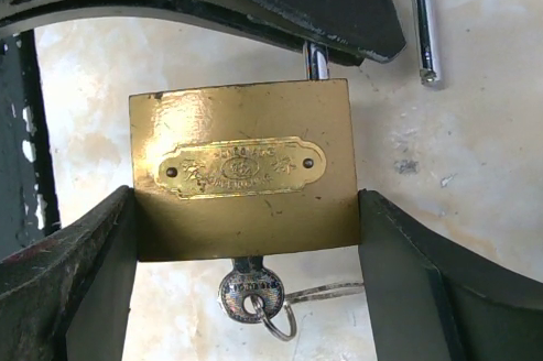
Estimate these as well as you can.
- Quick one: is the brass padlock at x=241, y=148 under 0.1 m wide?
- yes
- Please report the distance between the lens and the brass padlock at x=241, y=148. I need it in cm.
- about 13.8 cm
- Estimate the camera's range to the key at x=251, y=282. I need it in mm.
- about 140 mm
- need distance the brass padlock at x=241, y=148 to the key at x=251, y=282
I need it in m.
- about 0.040 m
